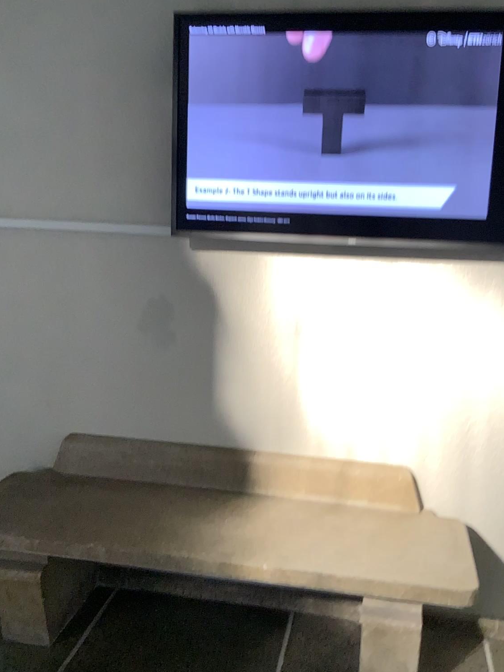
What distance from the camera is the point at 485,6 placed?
2.25 meters

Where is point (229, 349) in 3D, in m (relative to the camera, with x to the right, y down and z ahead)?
(-0.08, 0.05, 2.63)

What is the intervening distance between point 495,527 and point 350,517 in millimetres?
540

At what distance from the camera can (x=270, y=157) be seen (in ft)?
7.83

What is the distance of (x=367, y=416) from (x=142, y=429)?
0.85 meters

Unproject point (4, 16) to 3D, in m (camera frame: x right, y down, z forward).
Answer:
(-0.88, -1.14, 2.55)

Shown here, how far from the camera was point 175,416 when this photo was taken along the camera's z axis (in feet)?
8.95

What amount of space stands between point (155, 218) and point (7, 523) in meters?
1.15

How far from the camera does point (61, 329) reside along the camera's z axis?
2.74m

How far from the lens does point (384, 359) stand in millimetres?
2533

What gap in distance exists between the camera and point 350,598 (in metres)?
2.20

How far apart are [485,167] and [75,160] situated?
142cm

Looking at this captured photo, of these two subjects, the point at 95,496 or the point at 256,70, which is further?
the point at 95,496

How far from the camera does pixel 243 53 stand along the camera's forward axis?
2.35 meters

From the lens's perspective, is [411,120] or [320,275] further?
[320,275]

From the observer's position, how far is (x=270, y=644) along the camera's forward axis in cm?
250

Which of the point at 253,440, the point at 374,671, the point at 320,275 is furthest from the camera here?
the point at 253,440

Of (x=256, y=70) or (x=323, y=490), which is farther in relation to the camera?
(x=323, y=490)

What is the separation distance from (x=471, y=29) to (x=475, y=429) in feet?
4.30

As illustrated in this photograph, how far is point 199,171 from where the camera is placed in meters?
2.44

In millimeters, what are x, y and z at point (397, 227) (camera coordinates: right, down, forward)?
(475, -351, 2343)

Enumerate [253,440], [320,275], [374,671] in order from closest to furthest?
[374,671] → [320,275] → [253,440]

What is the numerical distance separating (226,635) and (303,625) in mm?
285
